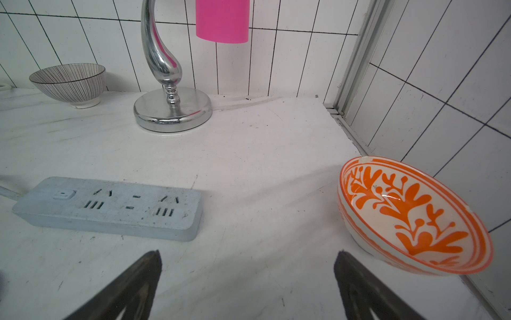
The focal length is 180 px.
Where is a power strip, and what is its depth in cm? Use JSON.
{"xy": [119, 208], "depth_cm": 18.2}
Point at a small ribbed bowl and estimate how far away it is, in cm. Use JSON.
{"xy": [73, 83], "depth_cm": 31.6}
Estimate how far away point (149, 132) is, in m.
0.32
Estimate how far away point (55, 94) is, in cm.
31.7
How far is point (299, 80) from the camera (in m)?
0.44
